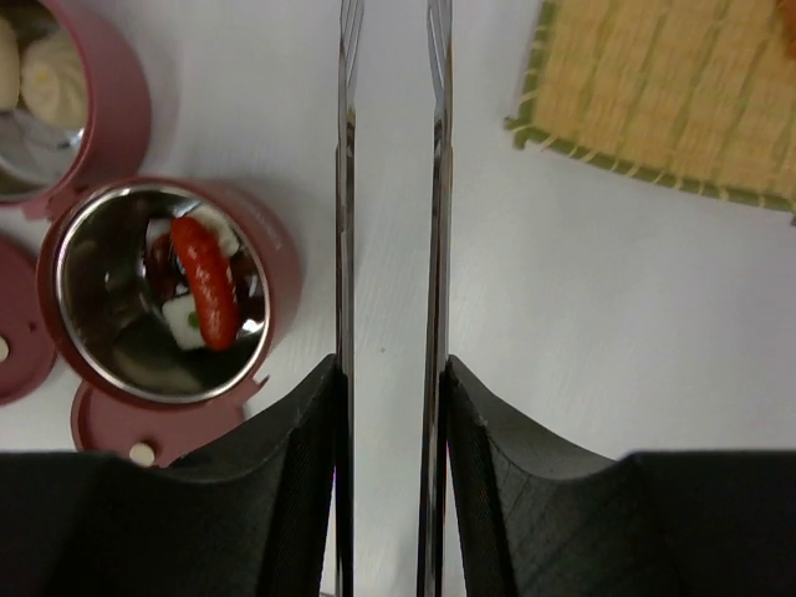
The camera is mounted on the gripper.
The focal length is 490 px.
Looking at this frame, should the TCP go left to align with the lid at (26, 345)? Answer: Yes.
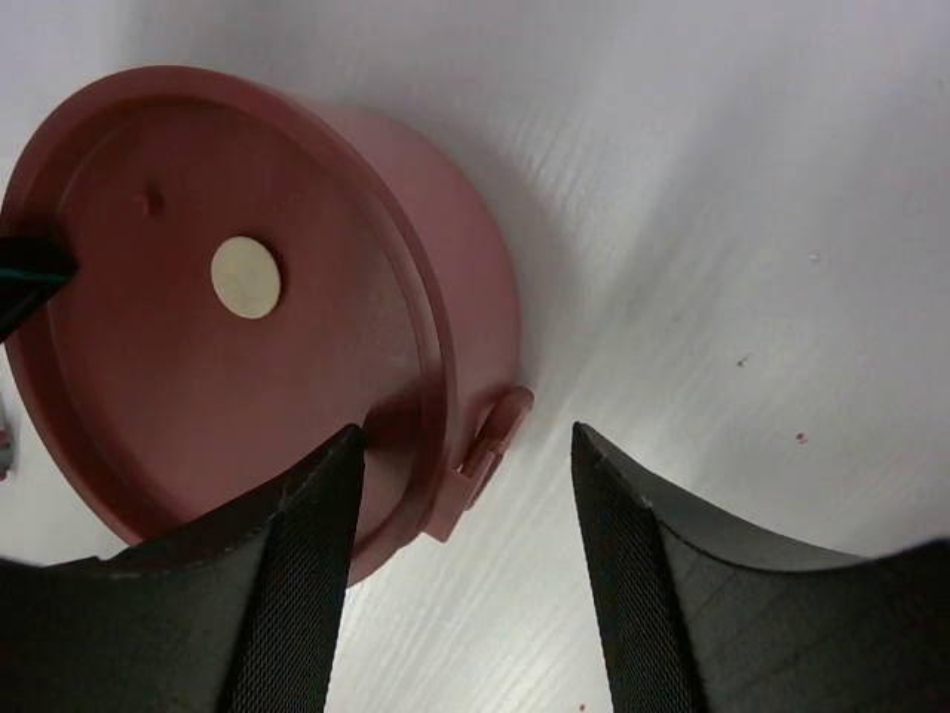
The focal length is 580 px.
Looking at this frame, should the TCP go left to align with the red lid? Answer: Yes.
